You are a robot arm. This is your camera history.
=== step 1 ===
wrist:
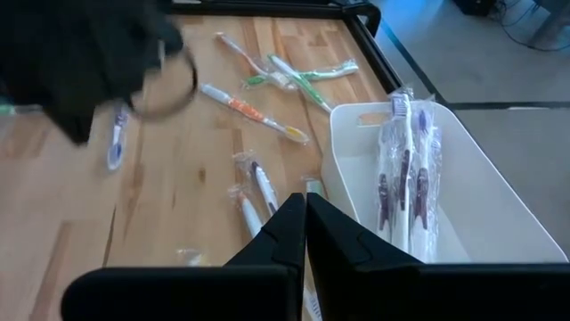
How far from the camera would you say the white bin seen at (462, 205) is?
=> 29 cm
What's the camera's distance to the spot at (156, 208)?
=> 29 cm
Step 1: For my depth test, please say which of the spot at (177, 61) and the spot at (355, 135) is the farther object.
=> the spot at (177, 61)
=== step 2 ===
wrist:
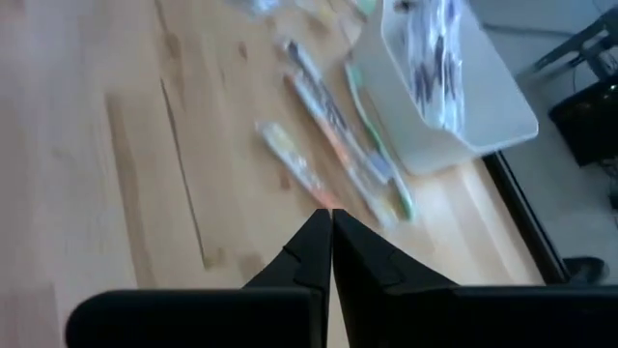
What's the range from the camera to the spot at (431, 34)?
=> 34 cm
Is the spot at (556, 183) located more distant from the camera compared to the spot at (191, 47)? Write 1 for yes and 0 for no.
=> 1
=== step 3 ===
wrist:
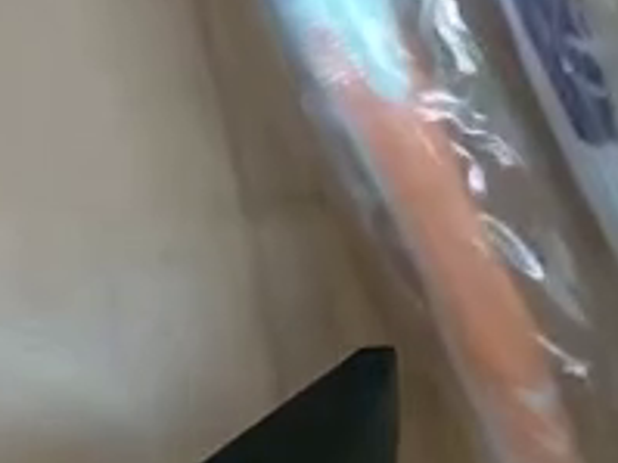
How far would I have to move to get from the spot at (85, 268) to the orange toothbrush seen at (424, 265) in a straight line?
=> 4 cm
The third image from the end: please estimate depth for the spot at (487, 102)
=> 191 cm
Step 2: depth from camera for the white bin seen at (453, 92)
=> 33 cm
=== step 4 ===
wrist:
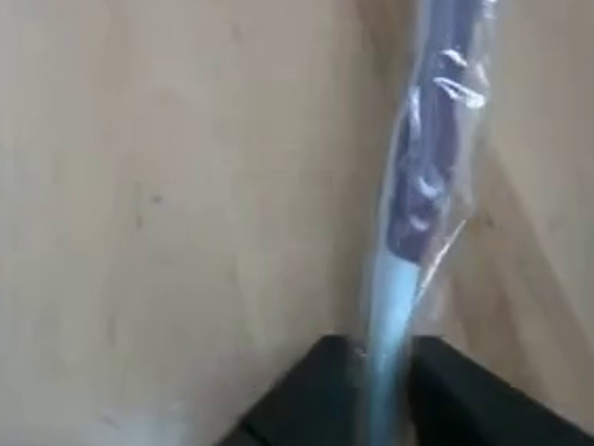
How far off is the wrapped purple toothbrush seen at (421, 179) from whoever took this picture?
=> 10 cm
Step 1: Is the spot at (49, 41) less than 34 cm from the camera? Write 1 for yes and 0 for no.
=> 1
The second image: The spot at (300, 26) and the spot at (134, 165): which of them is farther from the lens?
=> the spot at (300, 26)
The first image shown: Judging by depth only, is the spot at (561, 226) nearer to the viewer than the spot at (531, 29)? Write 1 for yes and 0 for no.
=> 1
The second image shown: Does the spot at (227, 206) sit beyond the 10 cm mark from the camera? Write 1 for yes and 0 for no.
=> 1
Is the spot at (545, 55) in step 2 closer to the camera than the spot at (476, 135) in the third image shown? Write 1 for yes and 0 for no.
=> 0
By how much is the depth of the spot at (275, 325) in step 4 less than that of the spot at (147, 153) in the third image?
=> 2 cm
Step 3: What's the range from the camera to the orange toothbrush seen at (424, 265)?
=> 12 cm
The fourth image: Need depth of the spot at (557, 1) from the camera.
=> 12 cm
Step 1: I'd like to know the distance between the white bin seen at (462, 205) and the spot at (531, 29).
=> 335 cm
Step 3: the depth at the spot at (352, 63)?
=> 12 cm
